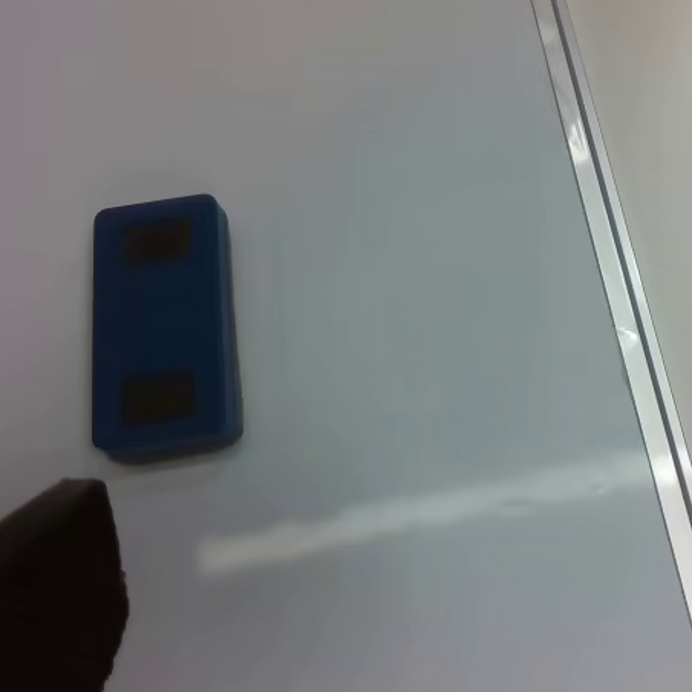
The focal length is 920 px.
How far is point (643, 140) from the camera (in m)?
0.46
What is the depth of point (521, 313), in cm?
41.8
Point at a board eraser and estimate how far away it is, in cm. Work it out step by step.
Location: (166, 359)
Edges: (149, 202), (169, 457)
Apparent span = √((169 - 149)² + (457 - 202)²) = 256 px
Physical span ≈ 11.6 cm
Depth = focal length · physical span / apparent span = 920 · 11.6 / 256 = 41.7 cm
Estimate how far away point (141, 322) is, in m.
0.40
